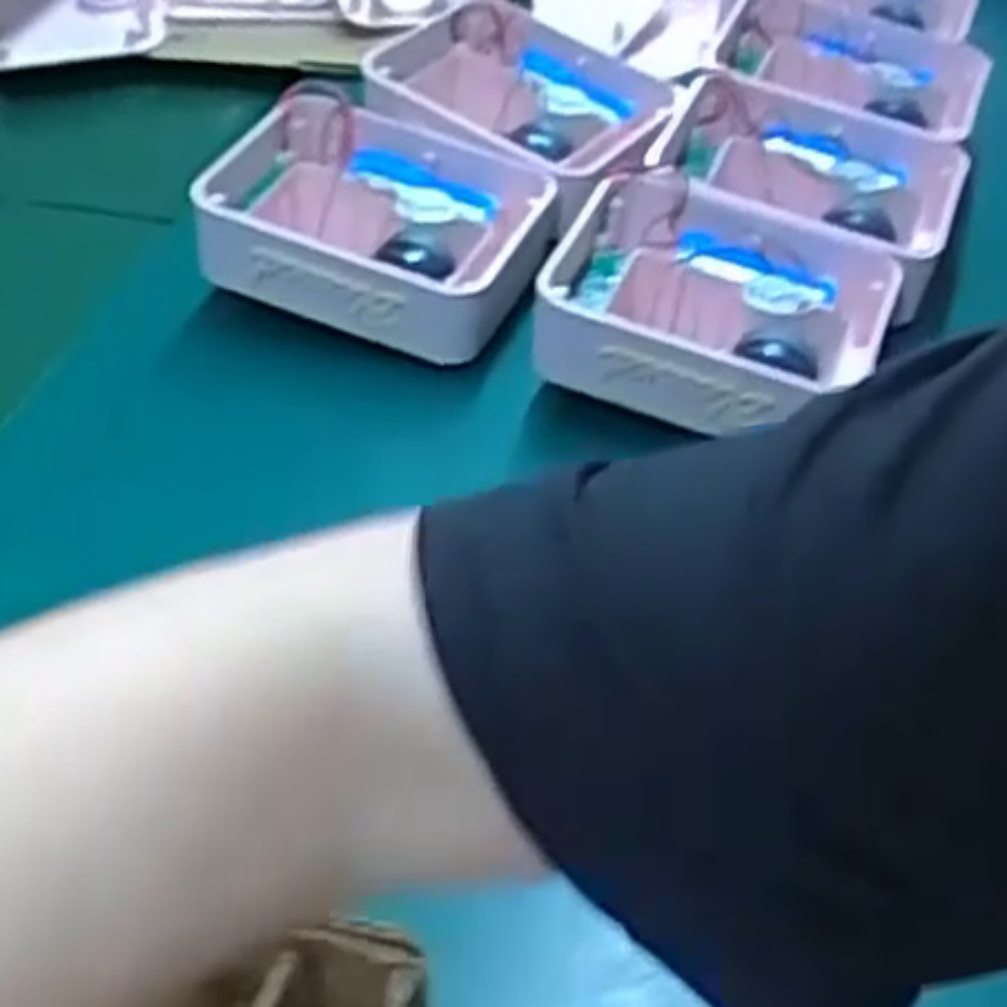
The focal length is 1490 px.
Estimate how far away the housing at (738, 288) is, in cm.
59.1
